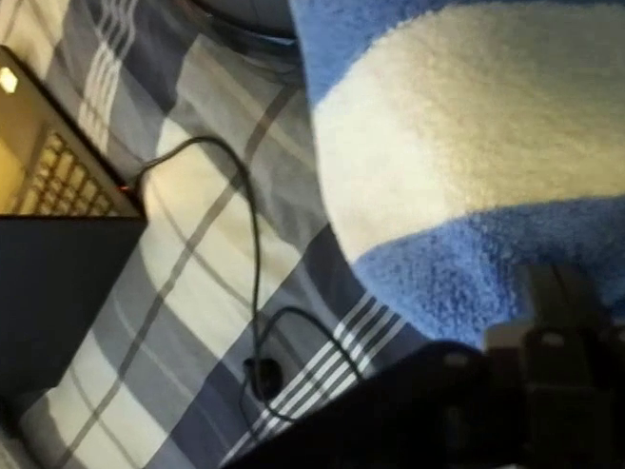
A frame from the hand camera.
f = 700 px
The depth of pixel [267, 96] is 0.500 m.
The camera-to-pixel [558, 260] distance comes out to 0.158 m.
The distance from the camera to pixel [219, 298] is 0.623 m.
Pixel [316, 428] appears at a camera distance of 0.104 m.
